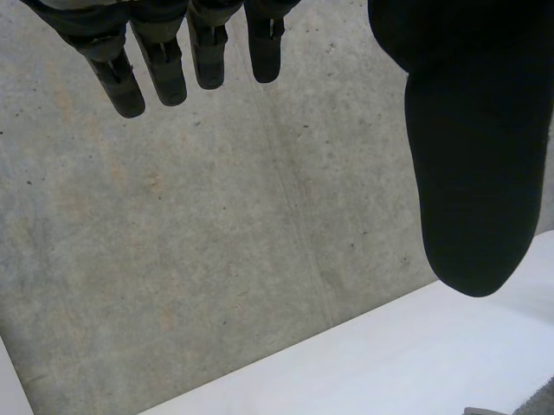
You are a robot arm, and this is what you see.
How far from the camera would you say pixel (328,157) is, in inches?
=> 28.2 inches
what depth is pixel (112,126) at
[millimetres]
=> 611 millimetres
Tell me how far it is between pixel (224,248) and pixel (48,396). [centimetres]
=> 40.5 centimetres
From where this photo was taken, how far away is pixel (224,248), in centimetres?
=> 67.0 centimetres
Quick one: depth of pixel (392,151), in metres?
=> 0.752 metres
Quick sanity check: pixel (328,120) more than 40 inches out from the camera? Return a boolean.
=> False
